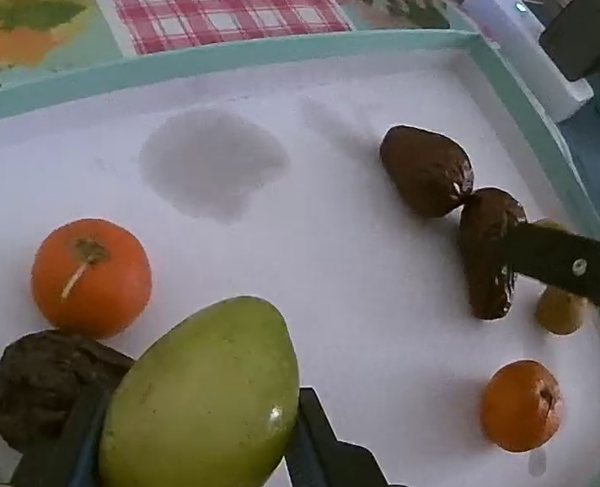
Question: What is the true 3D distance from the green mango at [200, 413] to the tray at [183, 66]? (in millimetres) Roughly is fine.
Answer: 139

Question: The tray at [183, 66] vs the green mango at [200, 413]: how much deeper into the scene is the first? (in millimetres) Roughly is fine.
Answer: 94

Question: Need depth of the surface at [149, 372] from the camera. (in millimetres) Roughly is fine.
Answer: 96

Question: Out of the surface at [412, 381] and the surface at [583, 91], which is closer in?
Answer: surface at [412, 381]

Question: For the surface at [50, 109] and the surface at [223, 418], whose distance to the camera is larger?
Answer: surface at [50, 109]

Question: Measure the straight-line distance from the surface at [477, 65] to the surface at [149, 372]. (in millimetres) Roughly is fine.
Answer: 260

